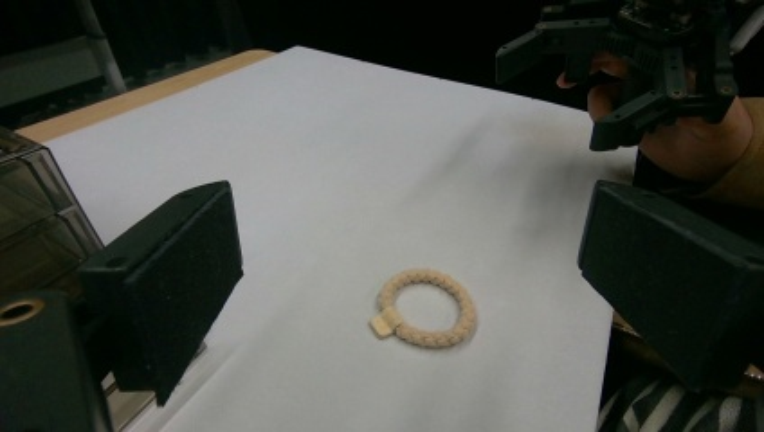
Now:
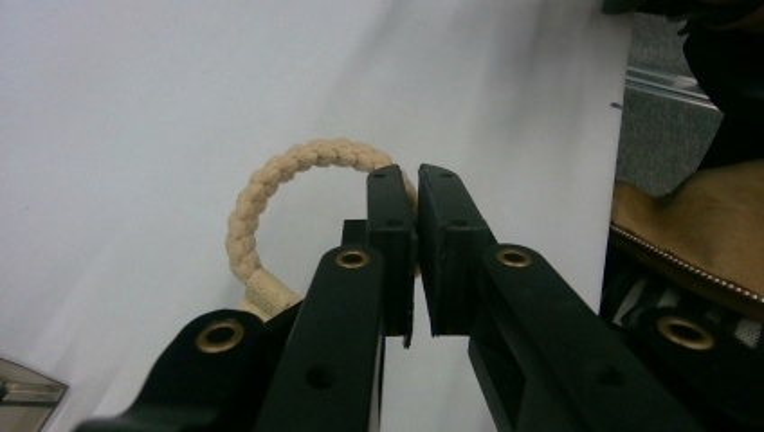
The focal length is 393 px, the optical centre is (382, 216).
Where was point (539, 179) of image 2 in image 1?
[558, 271]
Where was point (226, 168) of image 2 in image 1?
[332, 233]
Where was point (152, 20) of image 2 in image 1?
[292, 144]
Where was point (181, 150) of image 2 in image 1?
[302, 219]
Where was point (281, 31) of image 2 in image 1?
[378, 161]
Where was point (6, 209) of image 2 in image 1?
hidden
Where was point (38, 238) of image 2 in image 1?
hidden
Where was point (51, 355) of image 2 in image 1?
hidden
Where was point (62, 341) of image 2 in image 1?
hidden
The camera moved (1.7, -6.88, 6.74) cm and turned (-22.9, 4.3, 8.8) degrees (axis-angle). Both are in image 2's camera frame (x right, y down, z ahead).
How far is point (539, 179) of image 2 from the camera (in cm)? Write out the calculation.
Same point in image 1: (558, 271)
Lens distortion: small
Without the rotation = (558, 271) rotated by (22.9, -4.3, -8.8) degrees = (523, 86)
Shift in y = 86 − 179 = -93 px
Pixels from centre = 86 − 216 = -130 px
Depth = (focal length × move down − pixels from centre × move ahead) ÷ shift = (393 × (-6.88) − (-130) × 6.74) ÷ (-93) = (-2703.84 − (-876.2)) ÷ (-93) = -1827.64 ÷ (-93) = 19.7 cm
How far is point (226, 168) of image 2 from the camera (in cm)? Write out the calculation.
Same point in image 1: (332, 233)
Lens distortion: small
Without the rotation = (332, 233) rotated by (22.9, -4.3, -8.8) degrees = (288, 80)
Shift in y = 80 − 168 = -88 px
Pixels from centre = 80 − 216 = -136 px
Depth = (focal length × move down − pixels from centre × move ahead) ÷ shift = (393 × (-6.88) − (-136) × 6.74) ÷ (-88) = (-2703.84 − (-916.64)) ÷ (-88) = -1787.2 ÷ (-88) = 20.3 cm
